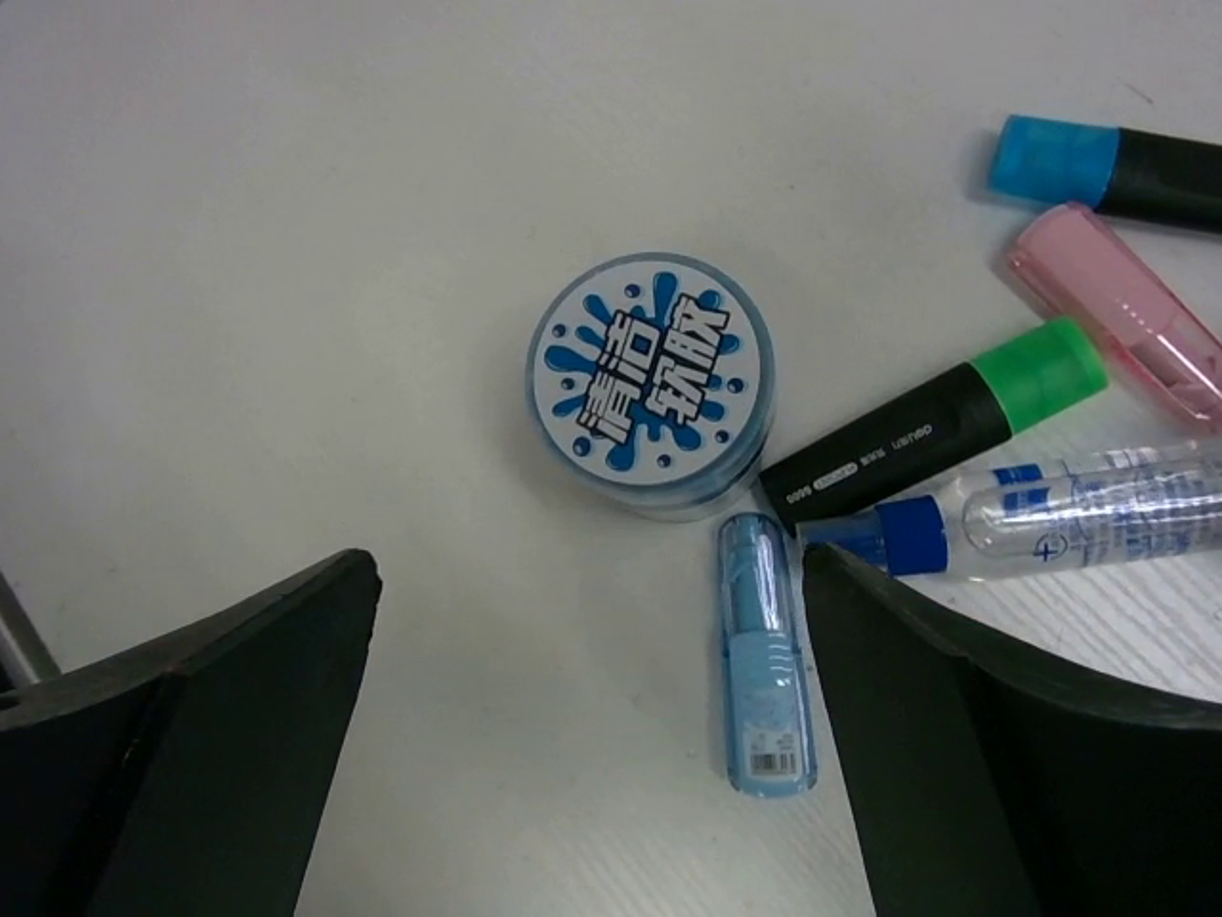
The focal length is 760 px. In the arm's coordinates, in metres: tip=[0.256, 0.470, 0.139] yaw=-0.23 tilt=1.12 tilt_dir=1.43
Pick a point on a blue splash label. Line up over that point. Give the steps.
Blue splash label: pixel (642, 371)
Going straight down, the gripper lands at: (661, 595)
Offset right in the picture ≈ 0.007 m, ignoring height (the point only appears left of the landing spot because of the viewpoint)
Offset up in the picture ≈ 0.051 m
Picture right, in the arm's axes = (cos(yaw), sin(yaw)) = (cos(-0.23), sin(-0.23)) = (0.974, -0.228)
Picture up, in the arm's axes = (-sin(yaw), cos(yaw)) = (0.228, 0.974)
Move = offset right · picture right + offset up · picture up = 0.007 · (0.974, -0.228) + 0.051 · (0.228, 0.974) = (0.018, 0.048) m
Goal = tip + move = (0.256, 0.470) + (0.018, 0.048) = (0.274, 0.518) m
Distance to move = √(0.018² + 0.048²) = 0.051 m
Lined up before moving (within 0.02 m)? 0.051 ≥ 0.02, so no
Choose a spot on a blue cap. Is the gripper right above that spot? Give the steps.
Blue cap: pixel (1051, 161)
Going straight down, the gripper lands at: (661, 595)
Offset right in the picture ≈ 0.129 m
Offset up in the picture ≈ 0.128 m
Picture right, in the arm's axes = (cos(yaw), sin(yaw)) = (cos(-0.23), sin(-0.23)) = (0.974, -0.228)
Picture up, in the arm's axes = (-sin(yaw), cos(yaw)) = (0.228, 0.974)
Move = offset right · picture right + offset up · picture up = 0.129 · (0.974, -0.228) + 0.128 · (0.228, 0.974) = (0.155, 0.095) m
Goal = tip + move = (0.256, 0.470) + (0.155, 0.095) = (0.411, 0.565) m
Distance to move = √(0.155² + 0.095²) = 0.182 m
Lined up (within 0.02 m)? 0.182 ≥ 0.02, so no
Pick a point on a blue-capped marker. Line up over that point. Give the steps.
Blue-capped marker: pixel (1117, 170)
Going straight down, the gripper lands at: (661, 595)
Offset right in the picture ≈ 0.146 m
Offset up in the picture ≈ 0.122 m
Picture right, in the arm's axes = (cos(yaw), sin(yaw)) = (cos(-0.23), sin(-0.23)) = (0.974, -0.228)
Picture up, in the arm's axes = (-sin(yaw), cos(yaw)) = (0.228, 0.974)
Move = offset right · picture right + offset up · picture up = 0.146 · (0.974, -0.228) + 0.122 · (0.228, 0.974) = (0.170, 0.086) m
Goal = tip + move = (0.256, 0.470) + (0.170, 0.086) = (0.426, 0.556) m
Distance to move = √(0.170² + 0.086²) = 0.191 m
Lined up before moving (within 0.02 m)? 0.191 ≥ 0.02, so no
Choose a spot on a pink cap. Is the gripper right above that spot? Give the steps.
Pink cap: pixel (1072, 258)
Going straight down, the gripper lands at: (661, 595)
Offset right in the picture ≈ 0.131 m
Offset up in the picture ≈ 0.097 m
Picture right, in the arm's axes = (cos(yaw), sin(yaw)) = (cos(-0.23), sin(-0.23)) = (0.974, -0.228)
Picture up, in the arm's axes = (-sin(yaw), cos(yaw)) = (0.228, 0.974)
Move = offset right · picture right + offset up · picture up = 0.131 · (0.974, -0.228) + 0.097 · (0.228, 0.974) = (0.150, 0.065) m
Goal = tip + move = (0.256, 0.470) + (0.150, 0.065) = (0.406, 0.535) m
Distance to move = √(0.150² + 0.065²) = 0.163 m
Lined up (within 0.02 m)? 0.163 ≥ 0.02, so no
